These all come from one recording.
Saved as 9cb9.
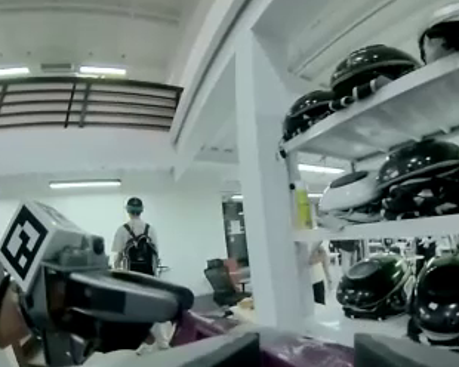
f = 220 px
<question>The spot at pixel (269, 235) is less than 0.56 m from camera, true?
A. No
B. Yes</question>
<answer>A. No</answer>
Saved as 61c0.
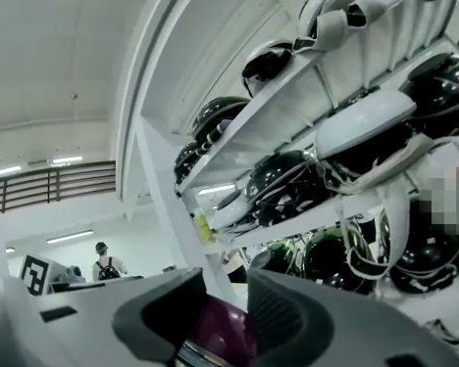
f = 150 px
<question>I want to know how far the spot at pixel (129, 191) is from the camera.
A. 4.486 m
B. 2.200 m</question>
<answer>B. 2.200 m</answer>
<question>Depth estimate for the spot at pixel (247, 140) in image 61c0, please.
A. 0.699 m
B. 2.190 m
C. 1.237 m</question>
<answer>A. 0.699 m</answer>
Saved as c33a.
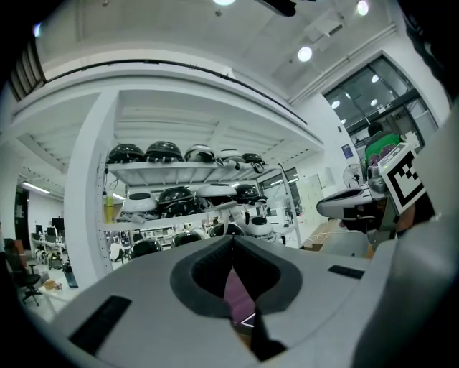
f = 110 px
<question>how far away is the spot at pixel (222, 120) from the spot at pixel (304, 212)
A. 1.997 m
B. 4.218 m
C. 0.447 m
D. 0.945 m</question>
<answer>B. 4.218 m</answer>
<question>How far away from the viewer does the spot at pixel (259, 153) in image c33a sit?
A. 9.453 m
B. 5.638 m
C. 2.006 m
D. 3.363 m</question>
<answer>D. 3.363 m</answer>
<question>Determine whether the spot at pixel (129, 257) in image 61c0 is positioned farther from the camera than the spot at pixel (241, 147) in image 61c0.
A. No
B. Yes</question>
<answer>B. Yes</answer>
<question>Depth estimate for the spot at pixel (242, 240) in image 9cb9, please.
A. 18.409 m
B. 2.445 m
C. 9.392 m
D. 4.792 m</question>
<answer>D. 4.792 m</answer>
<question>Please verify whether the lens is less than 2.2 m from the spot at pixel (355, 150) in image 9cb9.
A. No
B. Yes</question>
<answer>B. Yes</answer>
